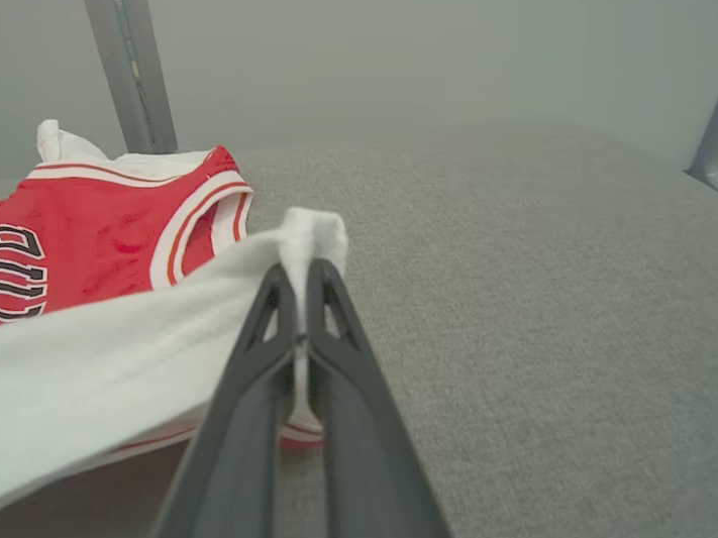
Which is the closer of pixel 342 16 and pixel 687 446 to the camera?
pixel 687 446

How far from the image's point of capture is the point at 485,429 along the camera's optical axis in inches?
8.48

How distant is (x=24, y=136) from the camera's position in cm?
63.5

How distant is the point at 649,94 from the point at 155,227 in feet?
2.919

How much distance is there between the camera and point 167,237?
278 mm

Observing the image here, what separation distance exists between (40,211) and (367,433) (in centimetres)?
31.5

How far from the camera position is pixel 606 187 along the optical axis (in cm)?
38.0

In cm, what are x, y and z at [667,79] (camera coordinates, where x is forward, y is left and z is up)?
(87.0, -50.3, 31.4)

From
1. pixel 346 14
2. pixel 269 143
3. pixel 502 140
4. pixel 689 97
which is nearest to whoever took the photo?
pixel 502 140

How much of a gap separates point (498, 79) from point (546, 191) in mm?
485

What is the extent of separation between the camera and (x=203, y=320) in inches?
4.54

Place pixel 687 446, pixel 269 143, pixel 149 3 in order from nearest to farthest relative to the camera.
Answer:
pixel 687 446
pixel 149 3
pixel 269 143

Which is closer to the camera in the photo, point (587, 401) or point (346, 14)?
point (587, 401)

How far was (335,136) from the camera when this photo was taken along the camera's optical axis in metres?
0.770

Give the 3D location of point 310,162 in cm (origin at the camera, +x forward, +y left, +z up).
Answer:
(40.3, 4.0, 8.8)

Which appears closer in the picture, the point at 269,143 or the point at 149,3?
the point at 149,3

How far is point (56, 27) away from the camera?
570 mm

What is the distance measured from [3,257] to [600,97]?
88.8 cm

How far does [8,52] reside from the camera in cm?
56.8

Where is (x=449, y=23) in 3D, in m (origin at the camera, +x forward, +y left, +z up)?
(0.712, -0.129, 0.350)

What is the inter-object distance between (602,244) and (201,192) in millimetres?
248

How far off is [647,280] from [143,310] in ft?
0.905

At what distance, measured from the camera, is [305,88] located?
0.712 meters
